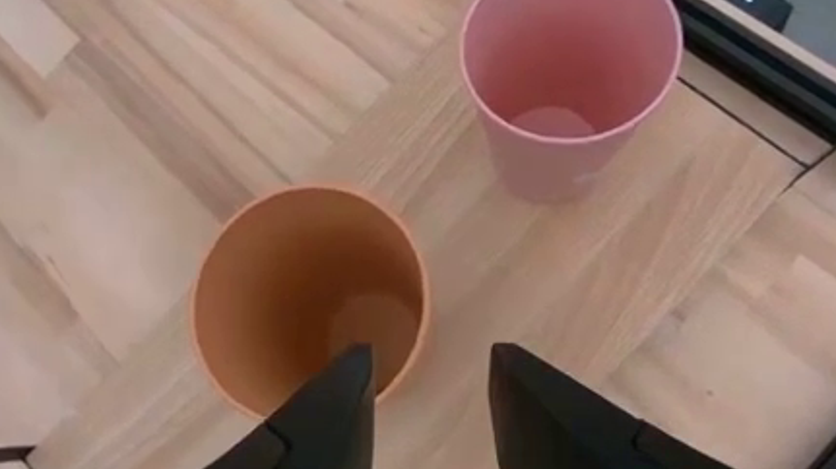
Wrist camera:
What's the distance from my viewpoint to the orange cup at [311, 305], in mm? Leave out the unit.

307

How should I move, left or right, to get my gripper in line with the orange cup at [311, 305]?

left

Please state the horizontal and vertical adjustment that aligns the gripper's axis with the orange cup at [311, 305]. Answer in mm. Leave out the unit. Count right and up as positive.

(-45, -73)

